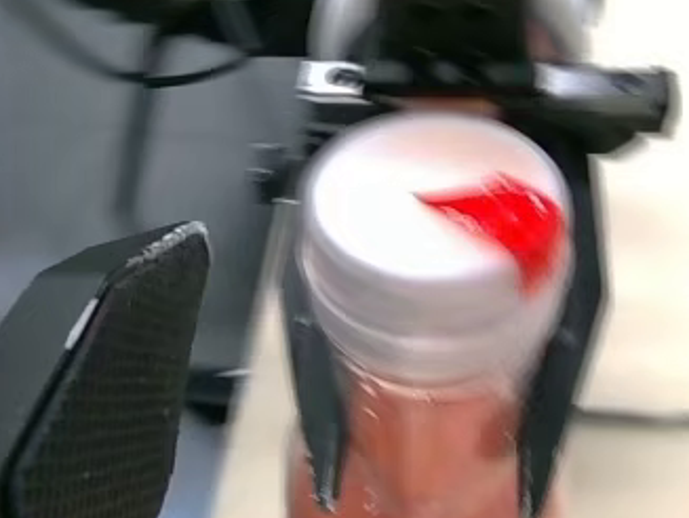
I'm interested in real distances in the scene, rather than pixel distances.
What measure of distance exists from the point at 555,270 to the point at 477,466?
0.041 metres

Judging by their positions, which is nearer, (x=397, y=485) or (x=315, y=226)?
(x=315, y=226)

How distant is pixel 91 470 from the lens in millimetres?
69

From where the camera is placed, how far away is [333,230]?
108 millimetres

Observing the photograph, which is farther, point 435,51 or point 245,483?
point 245,483

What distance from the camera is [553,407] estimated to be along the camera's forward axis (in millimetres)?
146

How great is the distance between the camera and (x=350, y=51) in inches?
6.99

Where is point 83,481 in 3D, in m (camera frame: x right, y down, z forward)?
(-0.020, 0.017, 0.068)

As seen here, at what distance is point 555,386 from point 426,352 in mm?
45

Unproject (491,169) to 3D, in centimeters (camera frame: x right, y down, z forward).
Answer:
(2.1, -1.3, 11.5)

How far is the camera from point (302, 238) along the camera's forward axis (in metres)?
0.119

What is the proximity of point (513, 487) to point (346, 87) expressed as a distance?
8.4cm

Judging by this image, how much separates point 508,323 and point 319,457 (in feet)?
0.145

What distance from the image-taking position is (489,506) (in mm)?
146

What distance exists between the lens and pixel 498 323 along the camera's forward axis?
4.23 inches

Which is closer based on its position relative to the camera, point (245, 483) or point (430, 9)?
point (430, 9)

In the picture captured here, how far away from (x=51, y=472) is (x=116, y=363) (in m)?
0.013

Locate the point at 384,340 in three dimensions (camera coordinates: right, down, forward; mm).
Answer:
(5, 10, 110)

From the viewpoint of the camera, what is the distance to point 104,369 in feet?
0.242

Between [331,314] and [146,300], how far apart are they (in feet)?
0.116

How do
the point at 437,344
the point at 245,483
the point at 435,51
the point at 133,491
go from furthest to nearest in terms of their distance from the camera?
1. the point at 245,483
2. the point at 435,51
3. the point at 437,344
4. the point at 133,491

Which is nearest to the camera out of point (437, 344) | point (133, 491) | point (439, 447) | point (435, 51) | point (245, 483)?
point (133, 491)

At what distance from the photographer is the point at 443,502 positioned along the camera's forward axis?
140 mm
